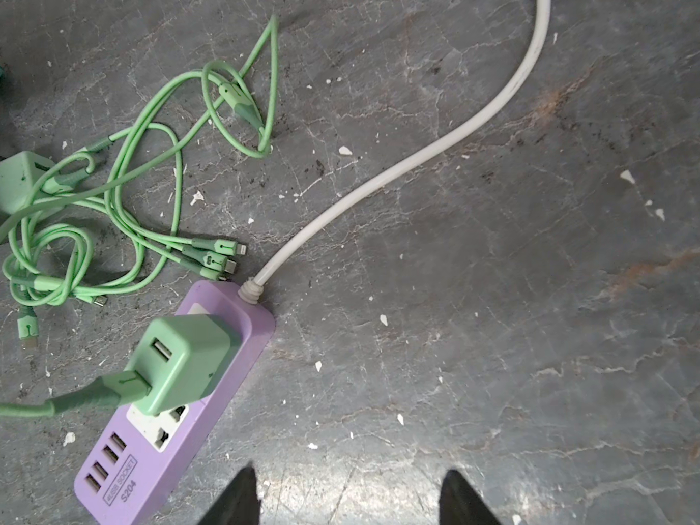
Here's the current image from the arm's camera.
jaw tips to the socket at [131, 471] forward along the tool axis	81 mm
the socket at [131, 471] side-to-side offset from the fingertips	left: 133 mm
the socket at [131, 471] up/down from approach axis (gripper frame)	down: 103 mm
